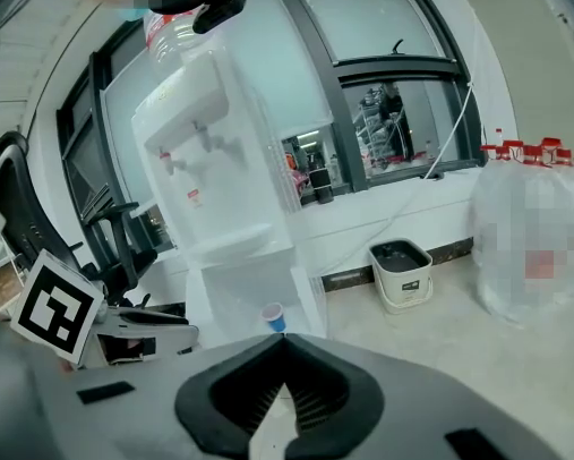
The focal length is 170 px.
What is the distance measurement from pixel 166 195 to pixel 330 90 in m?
0.865

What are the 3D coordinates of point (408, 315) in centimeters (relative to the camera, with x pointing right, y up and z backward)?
(41.8, -28.5, -46.7)

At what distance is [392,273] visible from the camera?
1.477 feet

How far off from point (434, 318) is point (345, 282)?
0.383m

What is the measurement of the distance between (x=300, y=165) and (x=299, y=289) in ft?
2.119

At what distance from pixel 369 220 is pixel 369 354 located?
643 mm

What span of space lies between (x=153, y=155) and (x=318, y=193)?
2.216 ft

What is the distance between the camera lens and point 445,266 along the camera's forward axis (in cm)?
59.0

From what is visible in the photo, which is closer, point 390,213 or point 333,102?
point 390,213

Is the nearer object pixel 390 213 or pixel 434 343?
pixel 434 343

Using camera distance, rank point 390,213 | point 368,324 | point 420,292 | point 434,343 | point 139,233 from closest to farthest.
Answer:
point 434,343 → point 420,292 → point 368,324 → point 390,213 → point 139,233

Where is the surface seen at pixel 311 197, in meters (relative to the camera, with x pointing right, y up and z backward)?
(0.133, 0.174, -0.909)

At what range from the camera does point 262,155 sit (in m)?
0.292

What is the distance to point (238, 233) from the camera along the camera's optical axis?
14.14 inches

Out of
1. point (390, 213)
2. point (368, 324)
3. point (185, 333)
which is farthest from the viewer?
point (390, 213)

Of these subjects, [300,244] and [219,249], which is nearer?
[219,249]

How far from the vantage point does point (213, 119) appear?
305 millimetres

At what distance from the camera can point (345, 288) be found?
719 millimetres

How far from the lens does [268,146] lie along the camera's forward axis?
1.154ft

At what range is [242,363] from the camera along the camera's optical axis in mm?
65

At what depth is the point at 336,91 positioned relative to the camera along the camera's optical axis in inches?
28.21

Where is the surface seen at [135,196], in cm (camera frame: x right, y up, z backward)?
(-119.9, 29.2, -110.0)

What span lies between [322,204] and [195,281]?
0.645 metres
